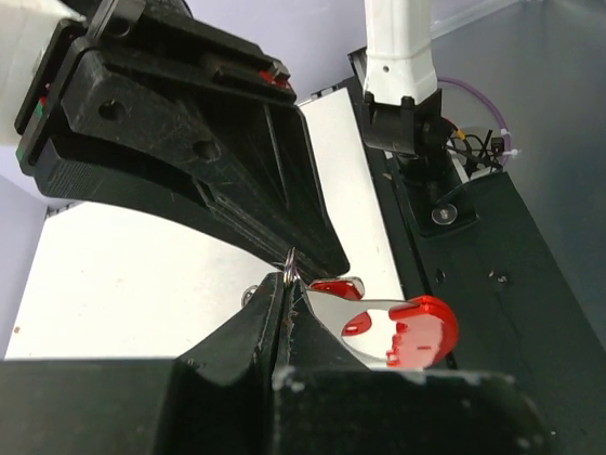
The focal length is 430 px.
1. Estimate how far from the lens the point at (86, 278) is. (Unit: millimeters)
755 millimeters
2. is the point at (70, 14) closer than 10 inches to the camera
yes
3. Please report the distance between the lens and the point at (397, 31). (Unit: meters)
0.400 meters
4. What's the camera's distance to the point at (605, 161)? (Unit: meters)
0.486 meters
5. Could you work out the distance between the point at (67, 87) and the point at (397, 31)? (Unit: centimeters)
34.3 centimeters
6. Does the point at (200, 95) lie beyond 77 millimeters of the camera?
yes
